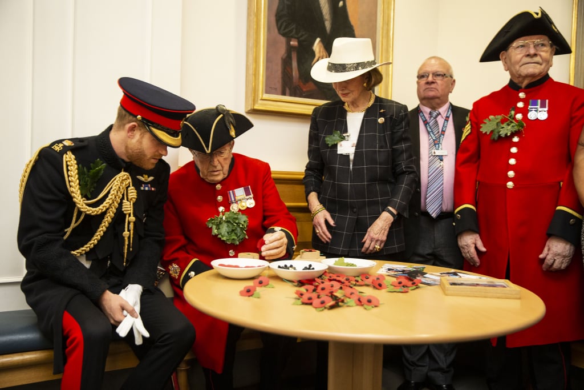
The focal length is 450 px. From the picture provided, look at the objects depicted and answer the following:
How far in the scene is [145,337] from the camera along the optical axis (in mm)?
2014

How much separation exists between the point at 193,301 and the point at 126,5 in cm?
197

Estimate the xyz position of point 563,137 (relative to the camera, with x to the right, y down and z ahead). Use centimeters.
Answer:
(142, -30, 236)

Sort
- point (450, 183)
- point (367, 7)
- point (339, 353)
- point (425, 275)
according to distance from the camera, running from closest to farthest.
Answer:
point (339, 353), point (425, 275), point (450, 183), point (367, 7)

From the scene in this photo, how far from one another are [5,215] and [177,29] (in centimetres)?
143

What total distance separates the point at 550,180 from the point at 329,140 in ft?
3.95

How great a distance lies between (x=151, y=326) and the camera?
80.5 inches

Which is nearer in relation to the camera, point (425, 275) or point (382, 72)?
point (425, 275)

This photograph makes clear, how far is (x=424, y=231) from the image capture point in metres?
2.87

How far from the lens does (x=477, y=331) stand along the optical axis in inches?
45.9

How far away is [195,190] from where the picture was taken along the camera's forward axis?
8.41 feet

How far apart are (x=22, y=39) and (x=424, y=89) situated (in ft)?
8.05

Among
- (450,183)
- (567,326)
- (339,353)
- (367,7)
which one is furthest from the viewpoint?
(367,7)

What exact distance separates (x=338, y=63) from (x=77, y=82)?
150 centimetres

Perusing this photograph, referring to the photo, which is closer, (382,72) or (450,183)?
(450,183)

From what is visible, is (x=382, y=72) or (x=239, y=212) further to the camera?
(x=382, y=72)

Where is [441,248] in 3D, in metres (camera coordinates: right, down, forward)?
(0.94, 0.33, 2.81)

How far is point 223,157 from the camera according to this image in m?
2.48

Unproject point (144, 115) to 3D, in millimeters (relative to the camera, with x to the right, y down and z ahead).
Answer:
(-689, -371, 2102)

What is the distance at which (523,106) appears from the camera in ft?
8.14

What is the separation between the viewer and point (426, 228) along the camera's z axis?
2873 millimetres

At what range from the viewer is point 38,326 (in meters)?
2.09

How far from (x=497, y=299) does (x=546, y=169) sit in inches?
45.8
